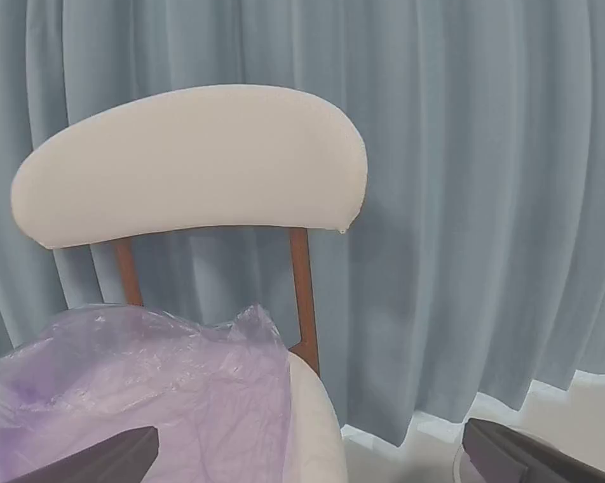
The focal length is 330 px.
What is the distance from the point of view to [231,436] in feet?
0.994

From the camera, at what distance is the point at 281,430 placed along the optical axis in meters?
0.307

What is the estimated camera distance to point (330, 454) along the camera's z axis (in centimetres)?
29.4

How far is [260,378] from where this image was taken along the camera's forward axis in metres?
0.382

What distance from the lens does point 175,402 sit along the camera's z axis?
0.348 meters

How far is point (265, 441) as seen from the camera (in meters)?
0.294
